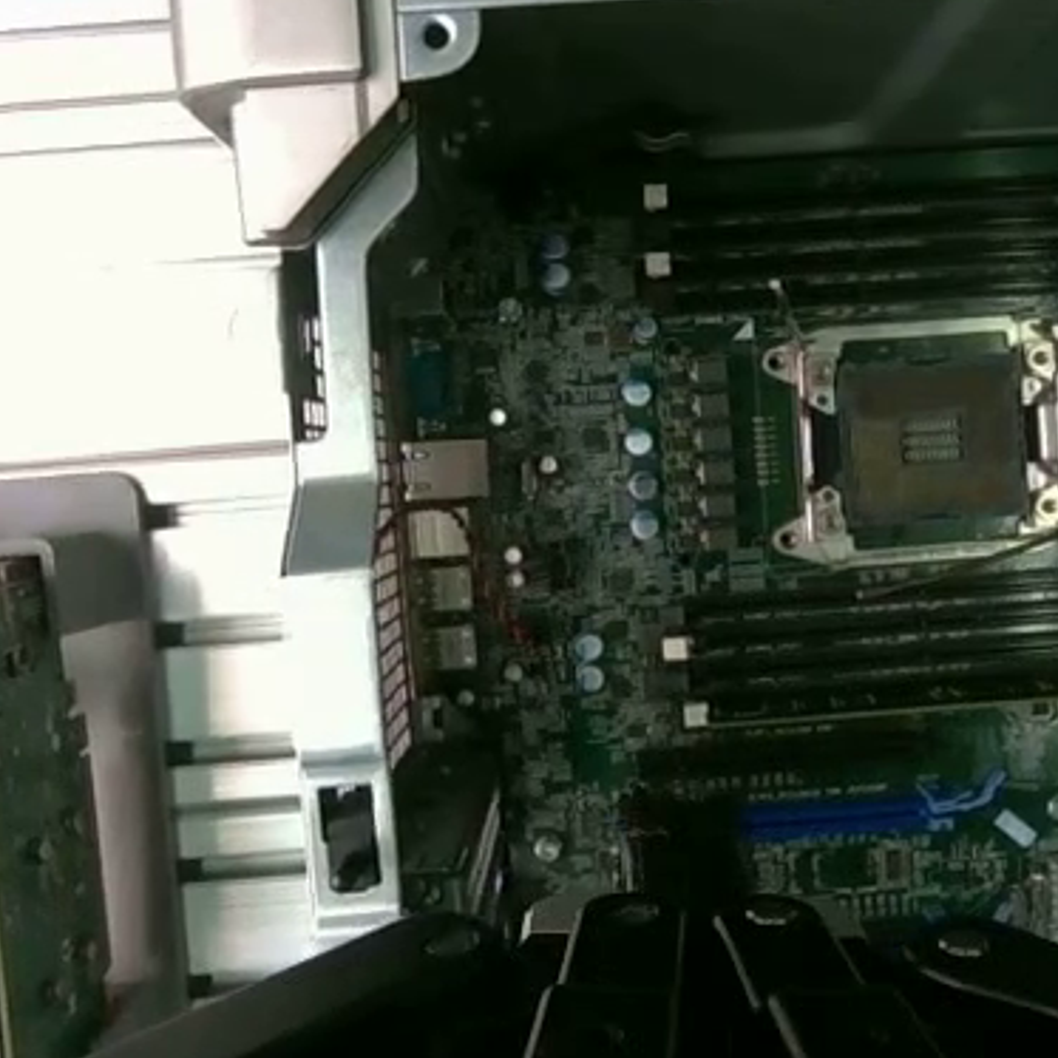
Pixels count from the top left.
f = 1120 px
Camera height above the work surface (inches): 14.5
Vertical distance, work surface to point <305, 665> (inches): 6.5
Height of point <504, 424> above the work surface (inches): 0.6
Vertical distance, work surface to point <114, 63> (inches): 0.0
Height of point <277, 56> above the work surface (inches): 6.5
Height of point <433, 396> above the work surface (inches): 0.9
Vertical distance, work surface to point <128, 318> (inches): 0.0
